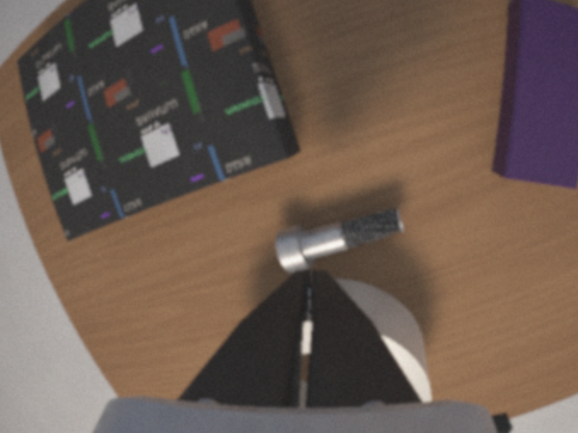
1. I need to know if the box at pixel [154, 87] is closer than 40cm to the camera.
Yep.
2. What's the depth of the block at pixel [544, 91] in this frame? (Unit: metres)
0.139m.
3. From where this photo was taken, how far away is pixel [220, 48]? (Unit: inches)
6.5in.
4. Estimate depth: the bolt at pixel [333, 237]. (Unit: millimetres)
191mm.
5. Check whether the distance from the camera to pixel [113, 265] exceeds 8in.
Yep.
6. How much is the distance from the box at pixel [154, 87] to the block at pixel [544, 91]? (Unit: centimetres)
19.9cm.
